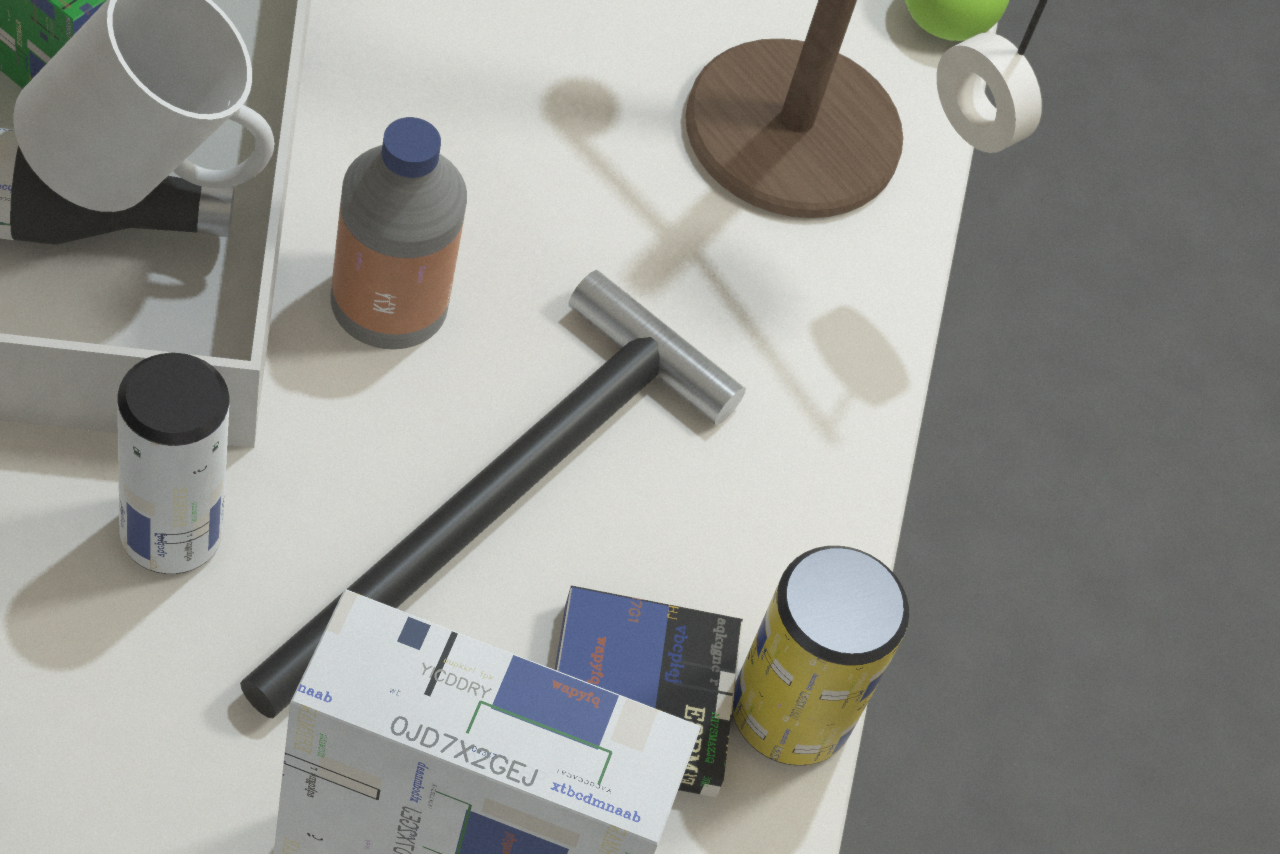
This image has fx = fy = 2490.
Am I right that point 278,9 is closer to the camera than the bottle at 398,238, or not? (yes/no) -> no
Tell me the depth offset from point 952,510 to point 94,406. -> -3.0 feet
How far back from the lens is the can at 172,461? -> 3.9 feet
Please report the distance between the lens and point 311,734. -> 3.4 feet
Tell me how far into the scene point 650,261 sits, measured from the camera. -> 4.8 feet
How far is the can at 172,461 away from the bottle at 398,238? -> 0.6 feet
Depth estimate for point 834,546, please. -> 4.0 feet
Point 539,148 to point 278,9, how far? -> 0.6 feet
